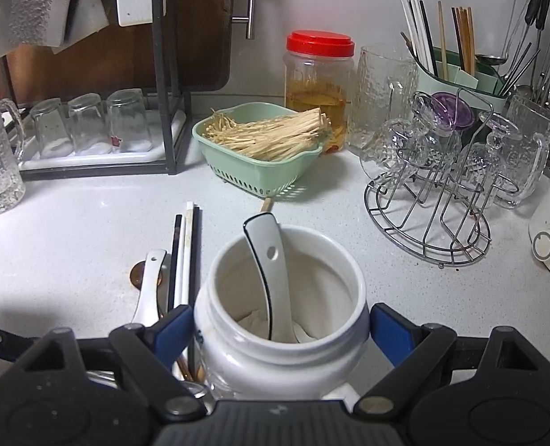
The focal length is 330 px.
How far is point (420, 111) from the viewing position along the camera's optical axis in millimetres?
311

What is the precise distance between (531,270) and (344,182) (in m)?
0.272

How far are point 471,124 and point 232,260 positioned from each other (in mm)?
315

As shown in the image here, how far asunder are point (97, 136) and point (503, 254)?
0.556 meters

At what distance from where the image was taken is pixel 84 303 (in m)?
0.251

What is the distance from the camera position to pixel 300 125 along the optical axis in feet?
1.115

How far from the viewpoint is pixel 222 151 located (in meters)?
0.333

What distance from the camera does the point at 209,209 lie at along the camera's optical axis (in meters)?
0.354

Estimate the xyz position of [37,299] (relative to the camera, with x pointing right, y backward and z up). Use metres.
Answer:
(-0.225, -0.246, -0.071)

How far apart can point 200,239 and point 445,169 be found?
290mm

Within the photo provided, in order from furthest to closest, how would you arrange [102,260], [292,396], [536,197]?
[536,197] → [102,260] → [292,396]

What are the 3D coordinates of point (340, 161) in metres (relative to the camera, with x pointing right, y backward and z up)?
(0.091, -0.446, 0.086)

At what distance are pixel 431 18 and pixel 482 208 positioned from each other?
1.033 ft

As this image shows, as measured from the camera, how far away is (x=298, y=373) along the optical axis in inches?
4.04

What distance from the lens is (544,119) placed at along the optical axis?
0.989 feet

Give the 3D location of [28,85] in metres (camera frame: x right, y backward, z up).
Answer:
(-0.382, -0.371, 0.215)

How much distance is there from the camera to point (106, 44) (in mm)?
362

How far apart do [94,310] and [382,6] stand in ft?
1.752

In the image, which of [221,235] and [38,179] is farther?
[38,179]

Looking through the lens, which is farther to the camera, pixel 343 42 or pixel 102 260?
pixel 343 42

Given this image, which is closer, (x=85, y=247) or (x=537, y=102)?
(x=85, y=247)

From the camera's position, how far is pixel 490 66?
0.409 m

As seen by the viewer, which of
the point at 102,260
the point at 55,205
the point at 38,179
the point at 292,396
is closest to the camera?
the point at 292,396
